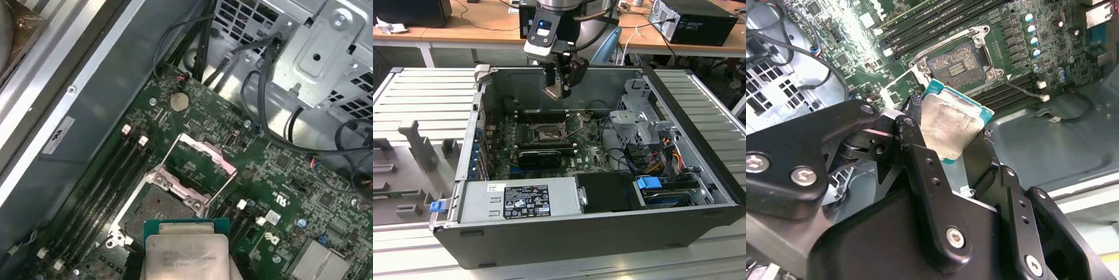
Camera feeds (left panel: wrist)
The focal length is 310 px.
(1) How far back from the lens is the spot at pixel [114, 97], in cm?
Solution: Approximately 26.3 centimetres.
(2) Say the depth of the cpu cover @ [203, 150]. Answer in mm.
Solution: Approximately 315 millimetres.
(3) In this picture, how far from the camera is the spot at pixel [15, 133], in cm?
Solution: Looks like 16.3 centimetres.
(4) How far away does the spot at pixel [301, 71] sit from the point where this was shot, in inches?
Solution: That's 9.6 inches.
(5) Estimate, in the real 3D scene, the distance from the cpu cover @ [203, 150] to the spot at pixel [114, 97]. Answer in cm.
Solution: 10.6 centimetres or so.
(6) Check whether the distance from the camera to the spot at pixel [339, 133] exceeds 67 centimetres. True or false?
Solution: False
